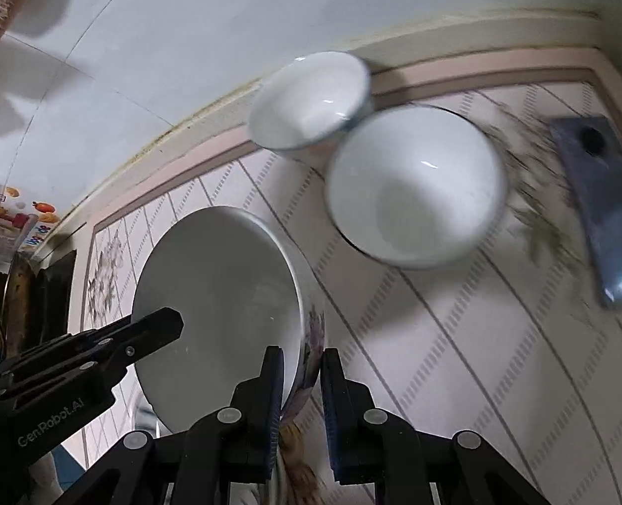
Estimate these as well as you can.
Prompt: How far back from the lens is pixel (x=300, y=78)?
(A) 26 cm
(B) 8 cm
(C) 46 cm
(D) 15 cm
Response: A

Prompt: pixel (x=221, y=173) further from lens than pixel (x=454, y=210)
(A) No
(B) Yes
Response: B

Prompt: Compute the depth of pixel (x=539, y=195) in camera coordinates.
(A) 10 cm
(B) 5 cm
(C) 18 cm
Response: C

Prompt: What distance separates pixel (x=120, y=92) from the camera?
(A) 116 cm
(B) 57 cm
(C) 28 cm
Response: C

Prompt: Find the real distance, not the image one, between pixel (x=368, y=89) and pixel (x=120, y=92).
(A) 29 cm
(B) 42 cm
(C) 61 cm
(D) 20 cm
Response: A

